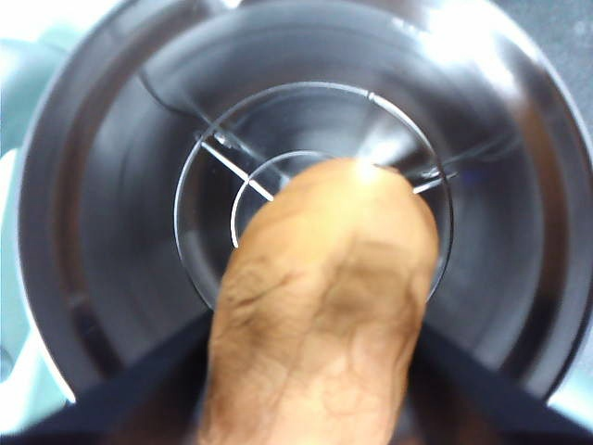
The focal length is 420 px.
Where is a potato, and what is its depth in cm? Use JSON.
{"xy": [320, 315], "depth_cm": 8.0}
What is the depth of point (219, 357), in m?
0.085
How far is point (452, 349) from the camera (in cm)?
9.4
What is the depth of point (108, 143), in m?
0.129
